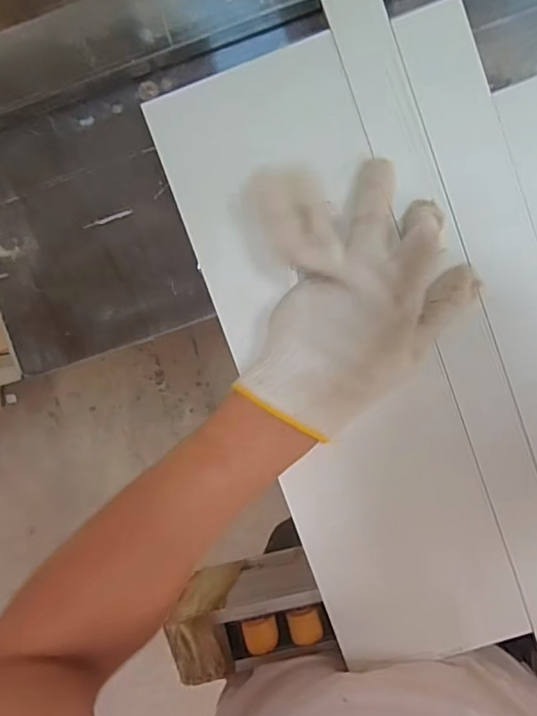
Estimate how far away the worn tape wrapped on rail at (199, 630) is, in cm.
48.6
